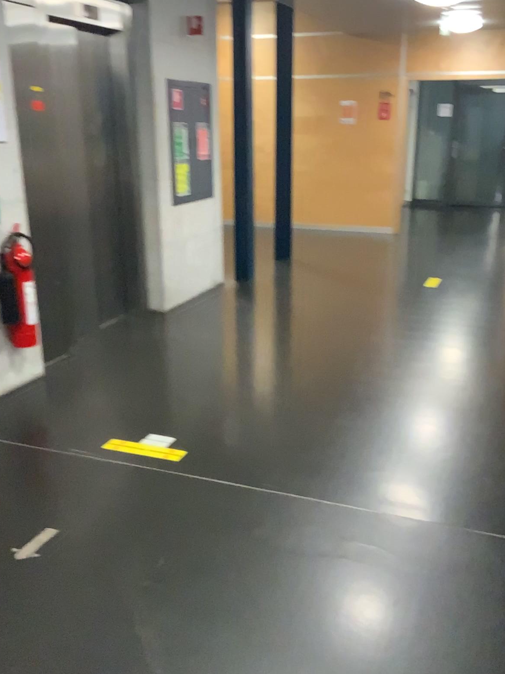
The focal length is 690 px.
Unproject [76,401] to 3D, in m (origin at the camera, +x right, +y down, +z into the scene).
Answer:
(-0.97, 0.35, 3.80)

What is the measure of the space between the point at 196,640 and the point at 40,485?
46.9 inches

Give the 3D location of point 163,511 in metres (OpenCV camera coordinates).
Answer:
(-0.35, 0.69, 2.75)

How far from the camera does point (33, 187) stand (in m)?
4.23

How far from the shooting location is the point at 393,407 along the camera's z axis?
3710 millimetres

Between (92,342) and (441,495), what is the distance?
9.05 ft

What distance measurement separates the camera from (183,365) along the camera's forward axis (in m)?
4.39

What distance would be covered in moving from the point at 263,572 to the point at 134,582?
438mm

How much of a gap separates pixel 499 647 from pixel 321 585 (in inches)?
22.7

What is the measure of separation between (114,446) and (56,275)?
5.54 ft

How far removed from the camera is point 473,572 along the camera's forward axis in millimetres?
2356

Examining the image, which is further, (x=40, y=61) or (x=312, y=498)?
(x=40, y=61)

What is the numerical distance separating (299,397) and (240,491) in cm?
106

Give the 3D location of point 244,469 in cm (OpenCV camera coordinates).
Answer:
(-4, 59, 309)

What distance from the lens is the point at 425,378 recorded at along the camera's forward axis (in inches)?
162

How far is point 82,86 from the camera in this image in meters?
4.72

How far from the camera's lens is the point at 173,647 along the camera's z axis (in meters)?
2.03

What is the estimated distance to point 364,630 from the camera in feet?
6.84

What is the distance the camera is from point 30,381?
4.02 m
